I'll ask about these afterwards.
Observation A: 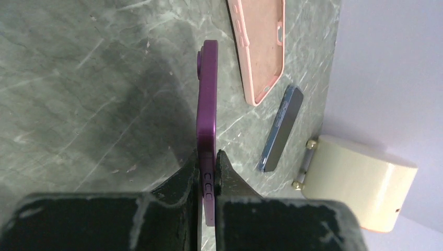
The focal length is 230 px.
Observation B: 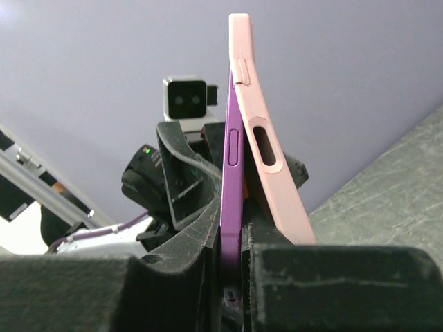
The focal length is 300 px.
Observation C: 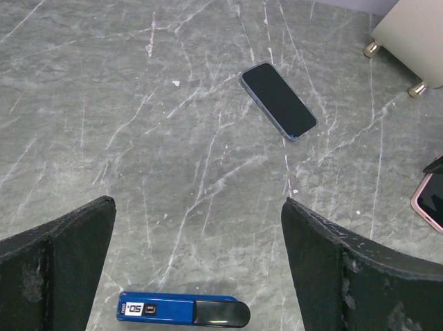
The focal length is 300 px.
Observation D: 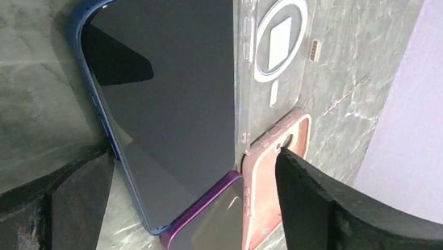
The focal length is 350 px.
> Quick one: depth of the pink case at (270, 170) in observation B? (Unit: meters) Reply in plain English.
Along the camera's viewing axis, the pink case at (270, 170) in observation B is 0.106 meters out.
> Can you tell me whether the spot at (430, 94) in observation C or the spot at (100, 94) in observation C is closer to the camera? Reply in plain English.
The spot at (430, 94) in observation C and the spot at (100, 94) in observation C differ in depth, and the closer of them is the spot at (100, 94) in observation C.
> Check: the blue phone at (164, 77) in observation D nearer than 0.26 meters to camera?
Yes.
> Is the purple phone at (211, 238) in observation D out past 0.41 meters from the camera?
No.
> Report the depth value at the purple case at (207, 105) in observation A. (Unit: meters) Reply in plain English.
Looking through the camera, the purple case at (207, 105) in observation A is about 0.099 meters away.
